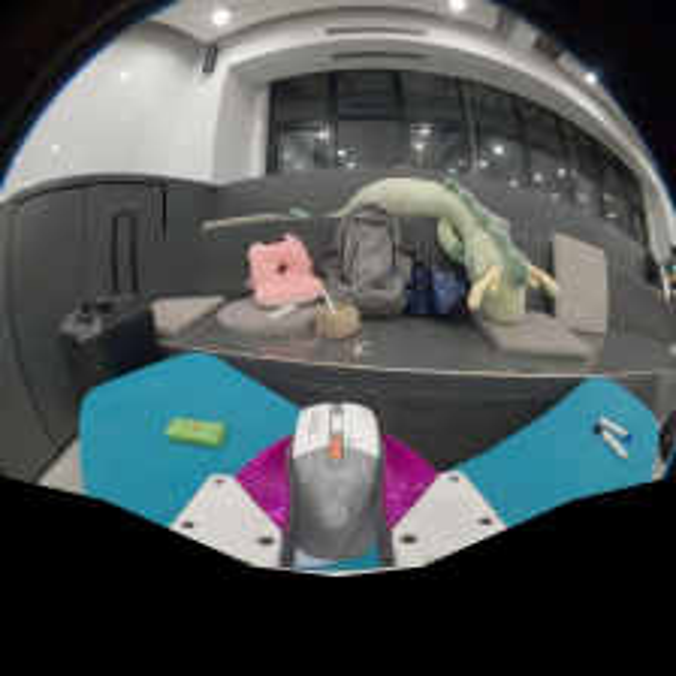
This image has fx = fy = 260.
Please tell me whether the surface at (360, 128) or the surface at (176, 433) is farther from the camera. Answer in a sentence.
It would be the surface at (360, 128).
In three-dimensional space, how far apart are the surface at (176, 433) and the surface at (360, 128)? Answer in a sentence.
I'd say 2893 mm.
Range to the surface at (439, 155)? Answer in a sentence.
It's about 2036 mm away.
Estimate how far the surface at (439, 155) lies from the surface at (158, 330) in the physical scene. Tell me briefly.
About 2749 mm apart.
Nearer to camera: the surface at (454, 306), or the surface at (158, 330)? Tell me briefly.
the surface at (158, 330)
